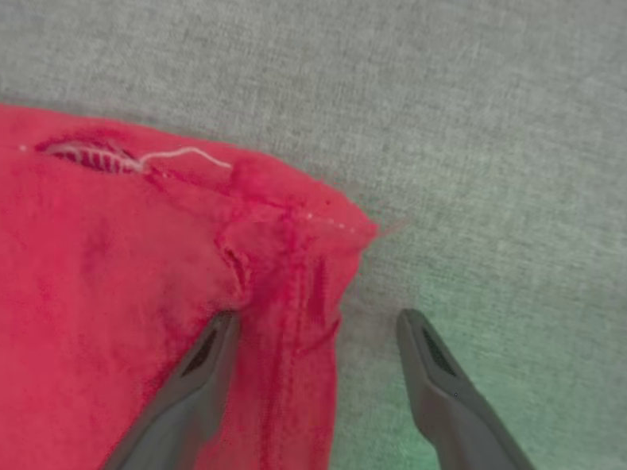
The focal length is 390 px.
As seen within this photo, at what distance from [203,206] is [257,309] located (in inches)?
1.12

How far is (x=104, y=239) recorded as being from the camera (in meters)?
0.10

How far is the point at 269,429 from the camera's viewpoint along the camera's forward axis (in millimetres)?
92

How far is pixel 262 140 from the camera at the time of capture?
10.9 centimetres

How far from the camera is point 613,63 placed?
0.11m

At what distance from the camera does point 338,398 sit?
10.1 centimetres

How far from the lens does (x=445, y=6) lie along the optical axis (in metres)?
0.11

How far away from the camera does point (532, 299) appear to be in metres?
0.11

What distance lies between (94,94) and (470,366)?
5.01 inches

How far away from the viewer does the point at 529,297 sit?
10.7 centimetres

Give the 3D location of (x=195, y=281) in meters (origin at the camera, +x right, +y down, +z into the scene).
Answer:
(-0.029, 0.011, 0.094)

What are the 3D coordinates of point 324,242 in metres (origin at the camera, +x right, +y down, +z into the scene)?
(0.003, 0.002, 0.095)

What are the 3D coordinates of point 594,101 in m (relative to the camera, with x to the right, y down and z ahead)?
(0.078, -0.037, 0.110)

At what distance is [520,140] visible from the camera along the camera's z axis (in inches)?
4.29

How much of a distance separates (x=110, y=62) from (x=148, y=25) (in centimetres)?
1.5

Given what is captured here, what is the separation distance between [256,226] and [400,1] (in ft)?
0.26

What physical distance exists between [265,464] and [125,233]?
66 millimetres
